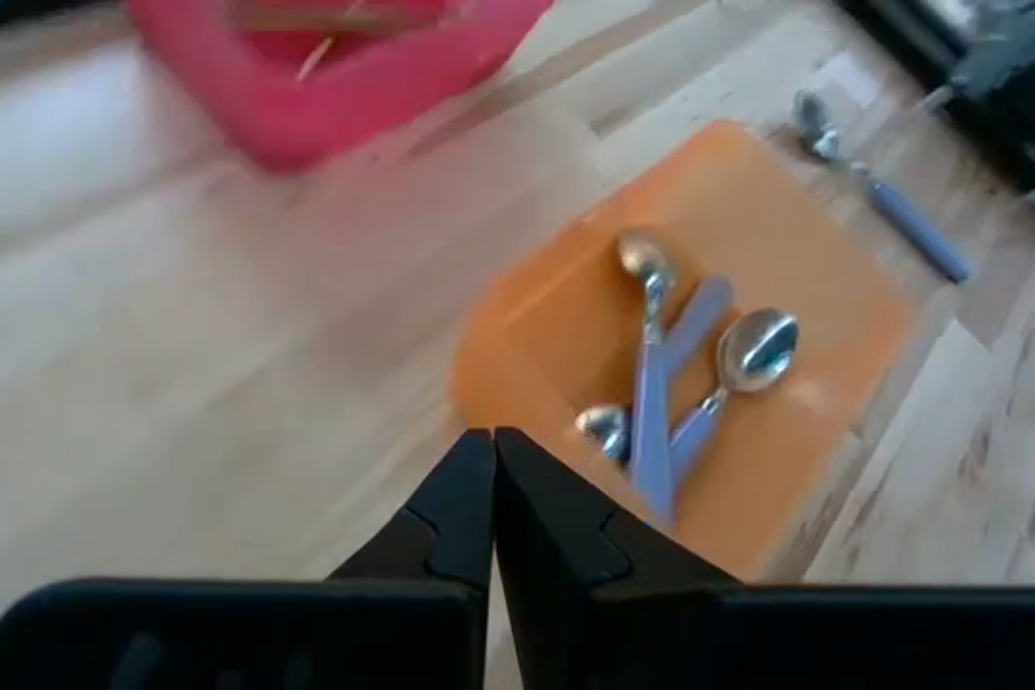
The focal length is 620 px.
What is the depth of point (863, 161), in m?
0.43
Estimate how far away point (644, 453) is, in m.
0.25
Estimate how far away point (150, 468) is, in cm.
21.3
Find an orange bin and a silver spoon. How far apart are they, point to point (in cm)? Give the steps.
Orange bin: at (719, 204), depth ≈ 31.4 cm
Silver spoon: at (817, 131), depth ≈ 41.2 cm
Difference in the image plane ≈ 13.2 cm
Depth difference = 41.2 - 31.4 = 9.8 cm
Straight-line distance = √(difference in the image plane² + depth difference²) = √(13.2² + 9.8²) = 16.4 cm
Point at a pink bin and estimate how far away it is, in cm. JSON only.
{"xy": [294, 121], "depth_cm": 23.7}
